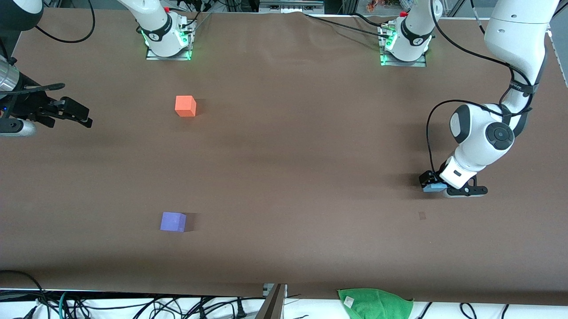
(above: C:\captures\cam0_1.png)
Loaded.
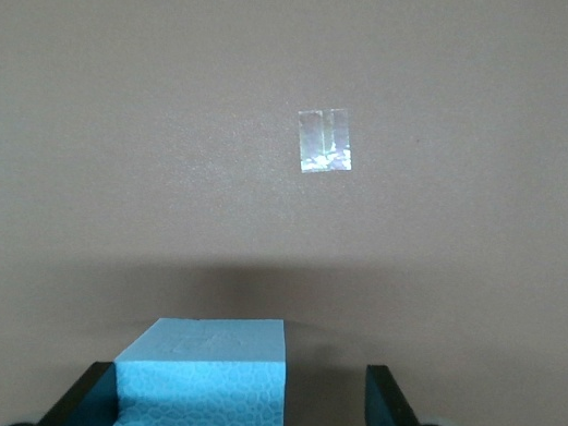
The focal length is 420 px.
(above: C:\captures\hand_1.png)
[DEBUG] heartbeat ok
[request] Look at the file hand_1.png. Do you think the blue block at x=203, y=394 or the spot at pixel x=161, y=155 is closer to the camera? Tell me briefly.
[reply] The blue block at x=203, y=394 is closer.
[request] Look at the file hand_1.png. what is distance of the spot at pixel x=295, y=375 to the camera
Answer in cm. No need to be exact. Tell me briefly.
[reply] Roughly 20cm from the viewpoint.
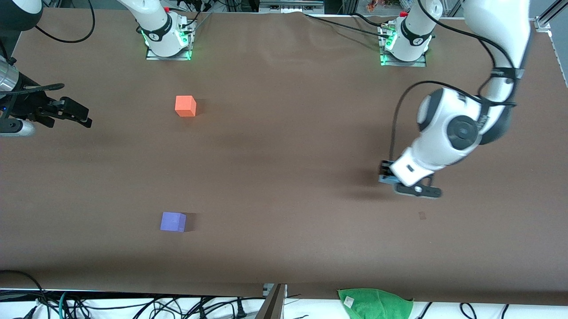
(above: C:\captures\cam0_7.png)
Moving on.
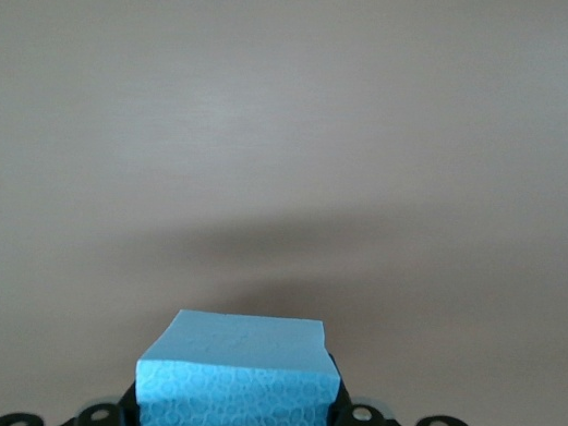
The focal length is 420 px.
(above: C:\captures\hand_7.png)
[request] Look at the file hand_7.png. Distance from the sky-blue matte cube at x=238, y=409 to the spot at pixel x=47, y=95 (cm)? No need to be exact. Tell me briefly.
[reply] Around 27cm, point to point.
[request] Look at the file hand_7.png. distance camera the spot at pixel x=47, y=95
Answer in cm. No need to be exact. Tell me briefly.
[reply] Somewhere near 30cm.
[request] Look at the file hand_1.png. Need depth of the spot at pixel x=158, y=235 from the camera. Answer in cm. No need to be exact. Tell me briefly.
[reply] 20cm or so.
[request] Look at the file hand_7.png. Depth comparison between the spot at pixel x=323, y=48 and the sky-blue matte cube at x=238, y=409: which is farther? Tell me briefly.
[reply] I think the spot at pixel x=323, y=48.
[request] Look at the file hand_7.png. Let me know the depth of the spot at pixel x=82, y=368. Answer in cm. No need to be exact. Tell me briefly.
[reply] I'd estimate 32cm.
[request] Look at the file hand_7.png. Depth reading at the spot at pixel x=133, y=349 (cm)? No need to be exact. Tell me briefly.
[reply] Roughly 32cm.
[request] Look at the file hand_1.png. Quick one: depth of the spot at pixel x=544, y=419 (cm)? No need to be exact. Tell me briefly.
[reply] 20cm, roughly.
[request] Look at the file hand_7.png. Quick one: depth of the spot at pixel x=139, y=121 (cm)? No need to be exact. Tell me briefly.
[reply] The camera is 30cm from the spot at pixel x=139, y=121.
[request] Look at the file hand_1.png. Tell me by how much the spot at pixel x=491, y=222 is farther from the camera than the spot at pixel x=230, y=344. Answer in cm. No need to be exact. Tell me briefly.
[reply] It's 4cm deeper.
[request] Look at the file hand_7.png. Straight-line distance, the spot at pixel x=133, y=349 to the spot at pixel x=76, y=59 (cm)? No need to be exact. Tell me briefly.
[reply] It's about 22cm.
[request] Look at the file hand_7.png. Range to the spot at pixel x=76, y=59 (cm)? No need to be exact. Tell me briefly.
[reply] I'd estimate 30cm.
